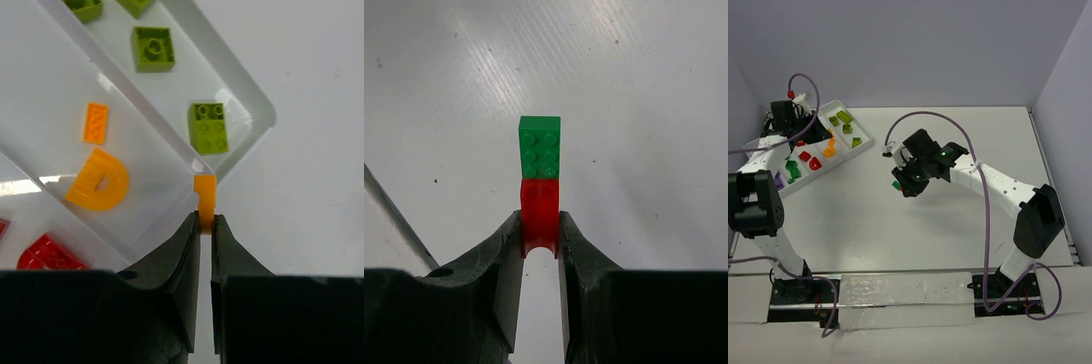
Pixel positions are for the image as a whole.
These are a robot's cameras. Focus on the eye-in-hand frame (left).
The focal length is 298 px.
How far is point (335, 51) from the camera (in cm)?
38.0
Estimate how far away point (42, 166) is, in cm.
23.3
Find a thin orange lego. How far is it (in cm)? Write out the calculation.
Position in the image: (205, 197)
Edges: (205, 175), (205, 232)
Span in the image = 232 - 175 = 57 px
True span ≈ 2.7 cm
Depth = focal length * true span / span in the image = 298 * 2.7 / 57 = 14.1 cm
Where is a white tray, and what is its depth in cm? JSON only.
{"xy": [235, 70], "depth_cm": 28.3}
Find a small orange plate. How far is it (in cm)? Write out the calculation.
Position in the image: (96, 123)
Edges: (93, 142), (98, 104)
Span in the image = sqrt((98 - 93)^2 + (142 - 104)^2) = 38 px
True span ≈ 3.2 cm
Depth = focal length * true span / span in the image = 298 * 3.2 / 38 = 25.1 cm
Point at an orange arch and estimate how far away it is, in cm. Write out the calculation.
Position in the image: (98, 179)
Edges: (86, 209), (117, 159)
Span in the image = sqrt((117 - 86)^2 + (209 - 159)^2) = 59 px
True span ≈ 4.8 cm
Depth = focal length * true span / span in the image = 298 * 4.8 / 59 = 24.2 cm
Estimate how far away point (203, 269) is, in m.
0.297
